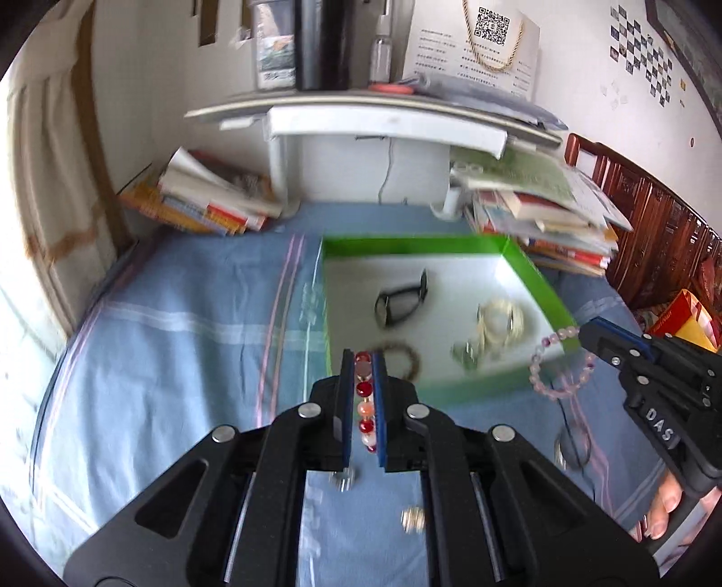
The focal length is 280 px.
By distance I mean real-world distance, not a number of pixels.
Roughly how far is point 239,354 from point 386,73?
424 millimetres

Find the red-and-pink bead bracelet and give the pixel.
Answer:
(364, 406)

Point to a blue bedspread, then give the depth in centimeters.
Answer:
(180, 342), 28.5 centimeters

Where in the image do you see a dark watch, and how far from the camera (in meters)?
(401, 300), 0.352 meters

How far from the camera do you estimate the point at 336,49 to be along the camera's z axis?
21.7 centimetres

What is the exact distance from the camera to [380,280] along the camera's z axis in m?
0.380

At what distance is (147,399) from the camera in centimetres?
22.6

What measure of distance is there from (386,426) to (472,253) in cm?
35.4

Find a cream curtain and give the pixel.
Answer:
(40, 190)

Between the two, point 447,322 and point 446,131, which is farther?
point 447,322

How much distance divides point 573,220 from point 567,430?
318 mm

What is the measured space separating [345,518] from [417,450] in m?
0.185

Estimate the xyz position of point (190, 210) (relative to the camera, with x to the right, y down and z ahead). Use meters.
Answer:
(-0.299, -0.134, 0.408)

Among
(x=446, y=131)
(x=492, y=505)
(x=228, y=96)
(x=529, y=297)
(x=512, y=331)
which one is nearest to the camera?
(x=492, y=505)

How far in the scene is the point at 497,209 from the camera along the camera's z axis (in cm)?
38.8

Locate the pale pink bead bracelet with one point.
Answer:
(560, 366)

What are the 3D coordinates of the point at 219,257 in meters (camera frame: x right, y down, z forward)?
(-0.227, -0.047, 0.407)

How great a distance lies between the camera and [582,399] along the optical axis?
248 mm

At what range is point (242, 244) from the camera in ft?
1.402

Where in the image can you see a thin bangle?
(573, 444)

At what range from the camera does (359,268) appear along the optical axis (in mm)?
367

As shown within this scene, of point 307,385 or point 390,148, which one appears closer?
point 307,385

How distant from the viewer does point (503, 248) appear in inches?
15.06
